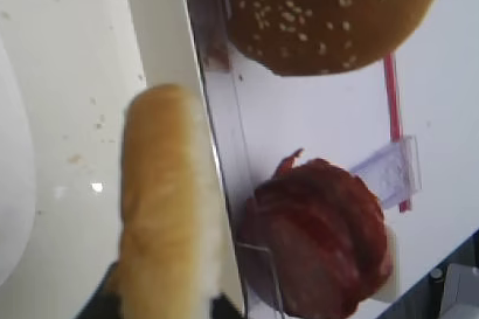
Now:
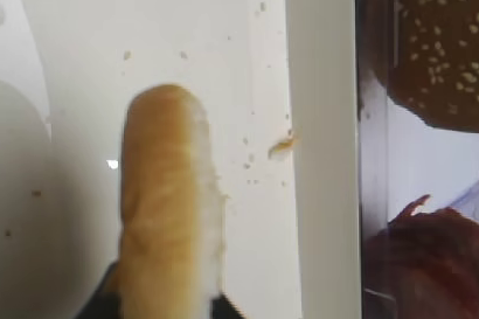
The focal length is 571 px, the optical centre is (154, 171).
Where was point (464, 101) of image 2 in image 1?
[290, 41]
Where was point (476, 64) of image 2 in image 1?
[290, 2]
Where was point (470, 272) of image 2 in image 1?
[333, 215]
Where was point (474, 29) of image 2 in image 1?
out of view
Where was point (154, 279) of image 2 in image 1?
moved
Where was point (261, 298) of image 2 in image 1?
hidden
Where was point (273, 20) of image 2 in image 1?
out of view
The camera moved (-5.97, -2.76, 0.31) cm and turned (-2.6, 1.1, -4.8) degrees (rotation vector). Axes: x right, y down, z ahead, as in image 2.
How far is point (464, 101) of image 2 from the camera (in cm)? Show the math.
Same point in image 1: (290, 41)
Lens distortion: small
Without the rotation = (290, 41) rotated by (2.6, -1.1, 4.8) degrees = (291, 26)
Disparity in x = 291 − 464 = -173 px
Pixels from centre = 291 − 154 = 137 px
Depth = (focal length × move right − pixels from centre × move ahead) ÷ disparity = (571 × (-5.97) − 137 × 0.31) ÷ (-173) = (-3408.87 − 42.47) ÷ (-173) = -3451.34 ÷ (-173) = 19.9 cm
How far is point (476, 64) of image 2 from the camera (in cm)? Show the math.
Same point in image 1: (290, 2)
Lens distortion: small
Without the rotation = (290, 2) rotated by (2.6, -1.1, 4.8) degrees = (295, -14)
Disparity in x = 295 − 476 = -181 px
Pixels from centre = 295 − 154 = 141 px
Depth = (focal length × move right − pixels from centre × move ahead) ÷ disparity = (571 × (-5.97) − 141 × 0.31) ÷ (-181) = (-3408.87 − 43.71) ÷ (-181) = -3452.58 ÷ (-181) = 19.1 cm
